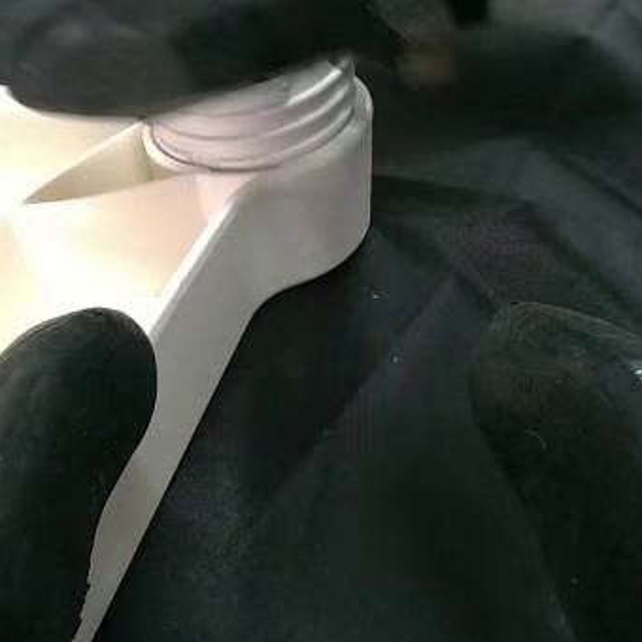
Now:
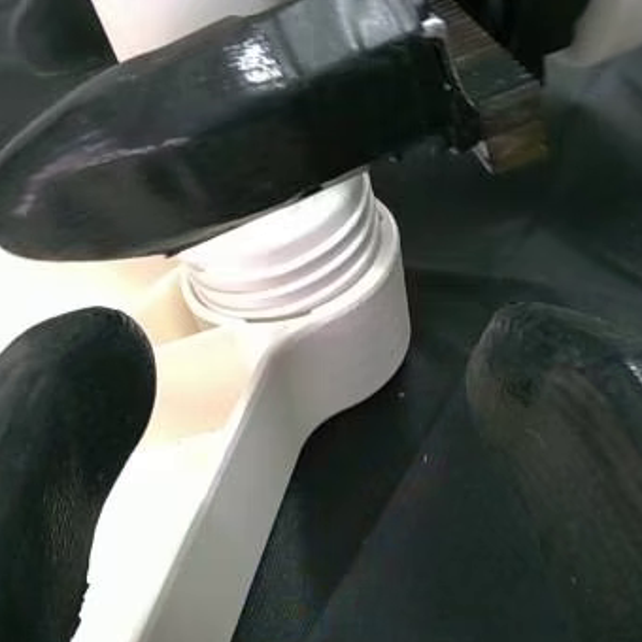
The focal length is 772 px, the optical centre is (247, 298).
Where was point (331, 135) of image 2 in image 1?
moved
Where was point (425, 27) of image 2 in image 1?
moved
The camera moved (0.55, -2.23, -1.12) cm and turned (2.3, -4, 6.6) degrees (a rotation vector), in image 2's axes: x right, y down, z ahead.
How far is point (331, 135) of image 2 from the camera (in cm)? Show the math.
In image 1: it moved, so can't triangulate
Estimated depth ≈ 10.9 cm
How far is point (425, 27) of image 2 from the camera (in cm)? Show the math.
In image 1: it moved, so can't triangulate
Estimated depth ≈ 10.5 cm
